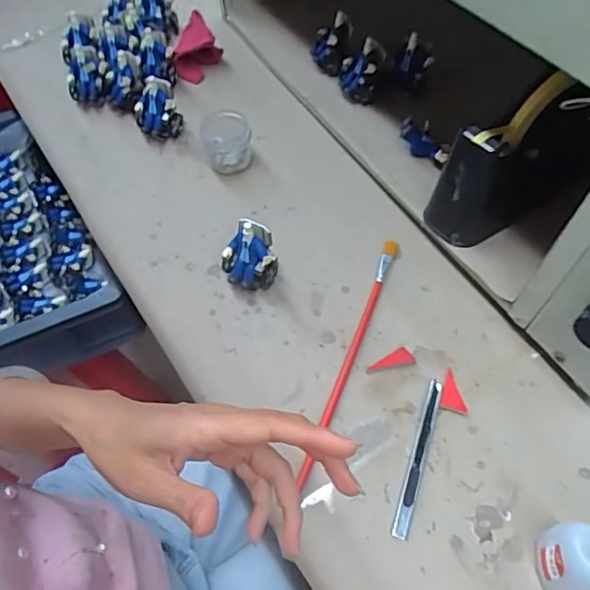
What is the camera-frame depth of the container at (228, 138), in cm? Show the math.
Opposite edges: (225, 110), (225, 175)
Actual size across the line of sight ≈ 7.2 cm
Apparent size = 175 - 110 = 65 px
Focal length ≈ 540 px
Distance from the camera = focal length × actual size / apparent size = 540 × 7.2 / 65 = 59.8 cm
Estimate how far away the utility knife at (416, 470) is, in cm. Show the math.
Opposite edges: (437, 380), (397, 539)
Actual size across the line of sight ≈ 12.7 cm
Apparent size = √((437 - 397)² + (539 - 380)²) = 164 px
Distance from the camera = focal length × actual size / apparent size = 540 × 12.7 / 164 = 41.8 cm
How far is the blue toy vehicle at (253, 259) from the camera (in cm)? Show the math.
Opposite edges: (249, 219), (249, 291)
Actual size across the line of sight ≈ 6.7 cm
Apparent size = 291 - 219 = 72 px
Distance from the camera = focal length × actual size / apparent size = 540 × 6.7 / 72 = 50.2 cm
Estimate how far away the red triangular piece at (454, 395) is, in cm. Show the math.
Opposite edges: (447, 369), (465, 414)
Actual size across the line of sight ≈ 4.0 cm
Apparent size = √((465 - 447)² + (414 - 369)²) = 48 px
Distance from the camera = focal length × actual size / apparent size = 540 × 4.0 / 48 = 45.0 cm
